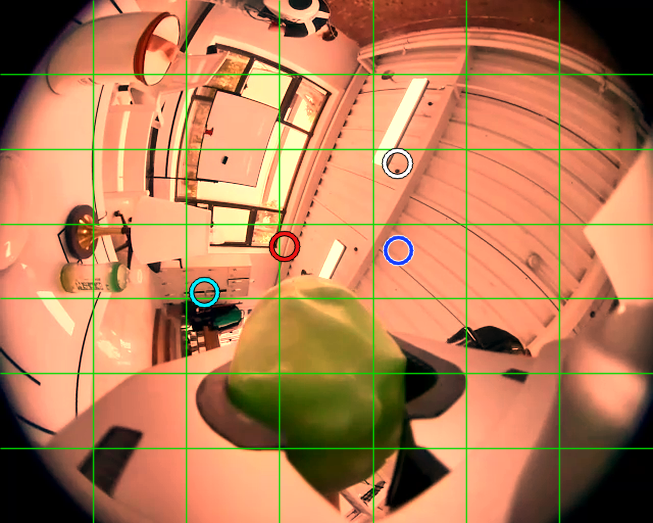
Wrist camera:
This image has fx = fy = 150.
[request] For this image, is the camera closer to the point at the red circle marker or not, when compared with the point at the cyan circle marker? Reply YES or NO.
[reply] NO.
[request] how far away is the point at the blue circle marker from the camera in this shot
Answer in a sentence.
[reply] Looking through the camera, the point at the blue circle marker is about 5.6 feet away.
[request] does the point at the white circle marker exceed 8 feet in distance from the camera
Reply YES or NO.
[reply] NO.
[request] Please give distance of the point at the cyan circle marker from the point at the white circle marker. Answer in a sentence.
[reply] The 3D distance between the point at the cyan circle marker and the point at the white circle marker comes to 12.9 feet.
